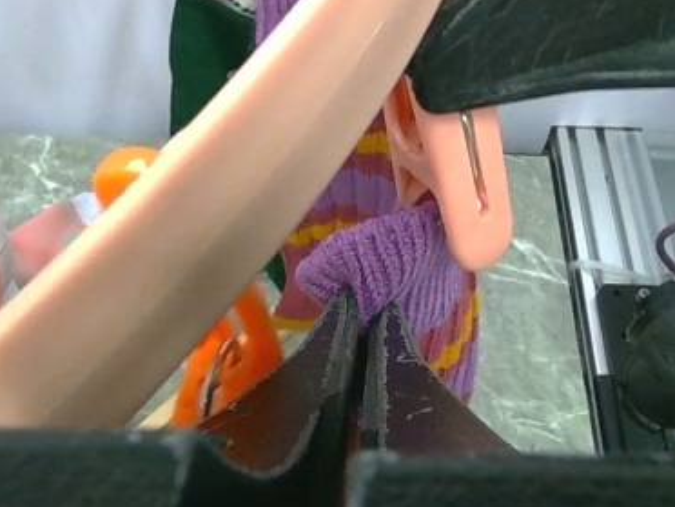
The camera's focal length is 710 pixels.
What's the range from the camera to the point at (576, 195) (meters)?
About 0.649 m
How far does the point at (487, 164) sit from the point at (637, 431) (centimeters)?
About 46.4 cm
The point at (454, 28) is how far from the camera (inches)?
About 4.0 in
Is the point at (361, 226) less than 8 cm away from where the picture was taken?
No
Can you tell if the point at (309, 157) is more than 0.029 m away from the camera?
Yes
